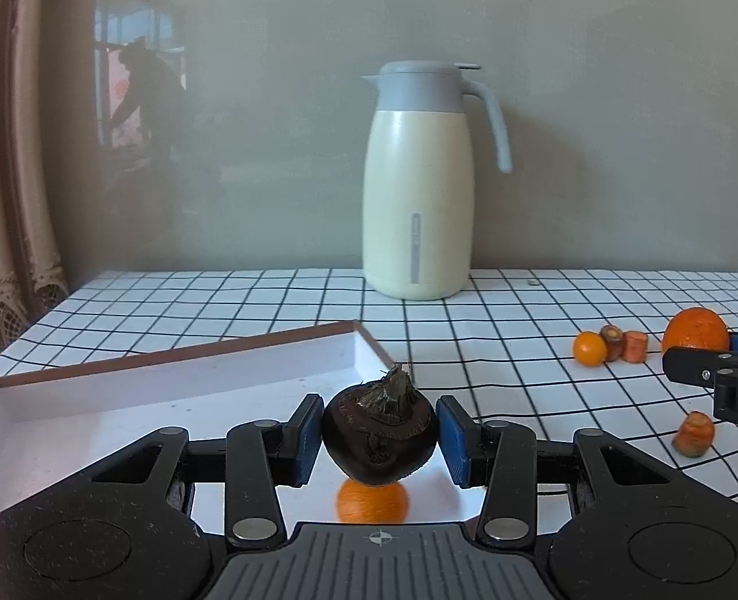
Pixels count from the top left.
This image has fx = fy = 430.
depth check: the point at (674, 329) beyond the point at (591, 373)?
No
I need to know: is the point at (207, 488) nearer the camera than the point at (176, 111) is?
Yes
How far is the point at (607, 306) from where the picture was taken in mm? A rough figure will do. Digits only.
486
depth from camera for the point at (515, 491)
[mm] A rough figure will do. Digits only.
71
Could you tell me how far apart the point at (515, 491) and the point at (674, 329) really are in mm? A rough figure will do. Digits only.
194
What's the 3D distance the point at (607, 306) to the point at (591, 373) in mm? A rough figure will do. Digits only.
169
